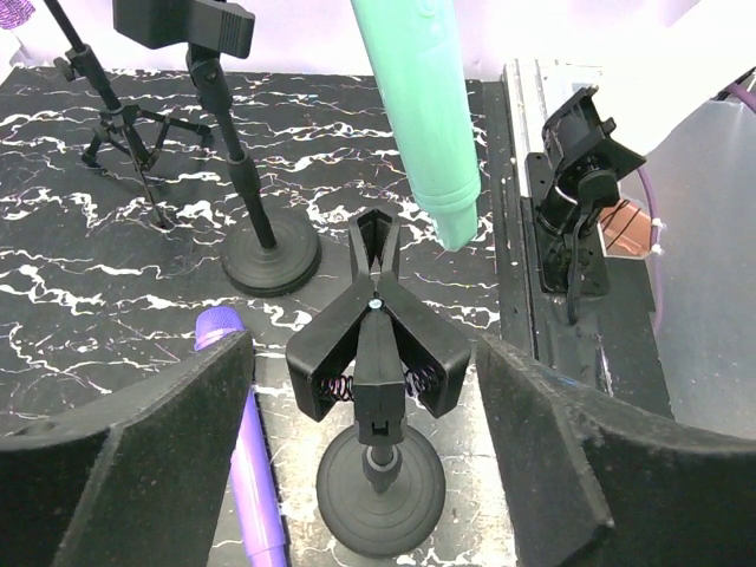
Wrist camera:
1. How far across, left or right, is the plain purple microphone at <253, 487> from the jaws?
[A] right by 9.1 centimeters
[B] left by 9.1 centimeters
[B]
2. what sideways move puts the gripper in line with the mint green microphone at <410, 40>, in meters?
Right by 0.015 meters.
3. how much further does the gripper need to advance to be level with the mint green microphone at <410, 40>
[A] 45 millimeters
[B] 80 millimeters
[B]
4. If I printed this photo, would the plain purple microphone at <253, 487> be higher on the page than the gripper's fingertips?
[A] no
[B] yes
[A]
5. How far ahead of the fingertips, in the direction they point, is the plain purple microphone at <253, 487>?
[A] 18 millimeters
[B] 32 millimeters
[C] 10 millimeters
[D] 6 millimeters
[B]
